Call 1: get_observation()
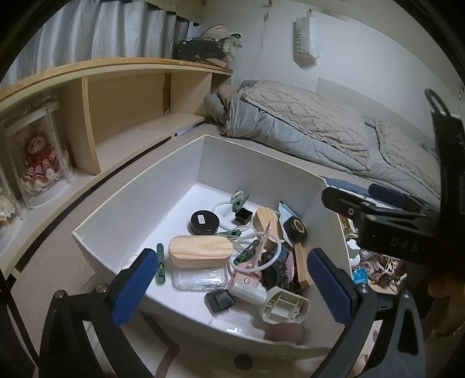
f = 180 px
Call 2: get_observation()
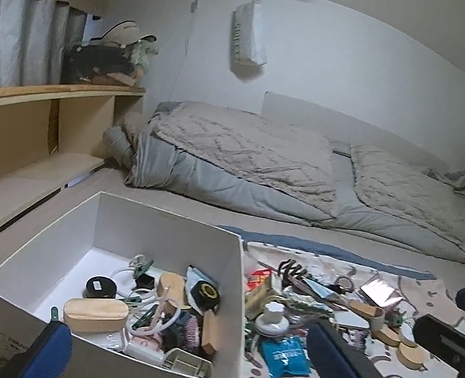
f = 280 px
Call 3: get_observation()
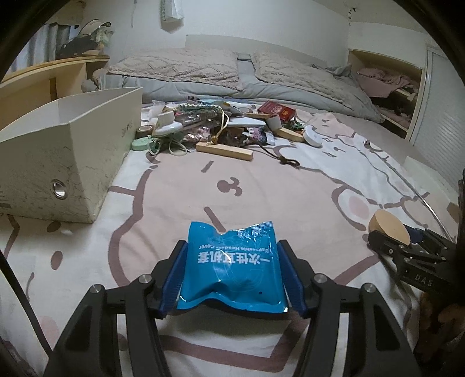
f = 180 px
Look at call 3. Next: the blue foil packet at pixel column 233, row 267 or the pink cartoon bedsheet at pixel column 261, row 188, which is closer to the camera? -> The blue foil packet.
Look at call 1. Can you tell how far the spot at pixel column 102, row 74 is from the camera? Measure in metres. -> 0.276 m.
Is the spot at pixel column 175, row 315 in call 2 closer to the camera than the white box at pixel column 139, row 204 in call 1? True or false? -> False.
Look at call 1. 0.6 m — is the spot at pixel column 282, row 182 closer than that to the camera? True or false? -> True.
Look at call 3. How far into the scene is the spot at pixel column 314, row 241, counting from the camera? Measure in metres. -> 0.158 m.
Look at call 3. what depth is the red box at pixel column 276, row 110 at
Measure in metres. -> 0.422 m.
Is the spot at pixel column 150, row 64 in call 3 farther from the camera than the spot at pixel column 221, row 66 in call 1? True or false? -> False.
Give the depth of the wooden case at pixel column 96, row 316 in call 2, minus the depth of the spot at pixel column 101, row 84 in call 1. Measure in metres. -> -0.137 m.
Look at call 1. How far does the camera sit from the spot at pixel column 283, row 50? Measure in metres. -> 0.807 m.
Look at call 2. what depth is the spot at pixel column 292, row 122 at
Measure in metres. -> 1.305 m.
